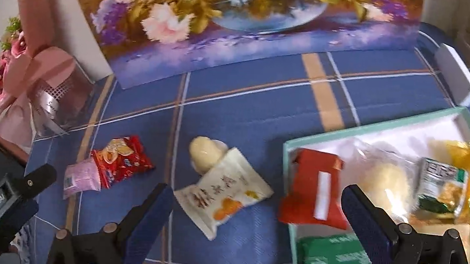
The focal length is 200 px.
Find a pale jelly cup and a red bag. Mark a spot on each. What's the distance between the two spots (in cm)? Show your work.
Pale jelly cup: pixel (205, 149), depth ≈ 20.6 cm
Red bag: pixel (122, 158), depth ≈ 21.2 cm
Gap in the image plane ≈ 11.5 cm
Depth gap = 21.2 - 20.6 = 0.6 cm
Straight-line distance = sqrt(gap in the image plane^2 + depth gap^2) = sqrt(11.5^2 + 0.6^2) = 11.5 cm
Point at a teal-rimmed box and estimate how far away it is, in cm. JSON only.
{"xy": [377, 129], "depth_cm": 19.8}
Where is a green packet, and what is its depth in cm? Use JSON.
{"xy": [334, 259], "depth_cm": 12.3}
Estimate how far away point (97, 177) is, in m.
0.231
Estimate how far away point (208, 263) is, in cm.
17.2
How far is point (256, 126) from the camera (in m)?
0.249
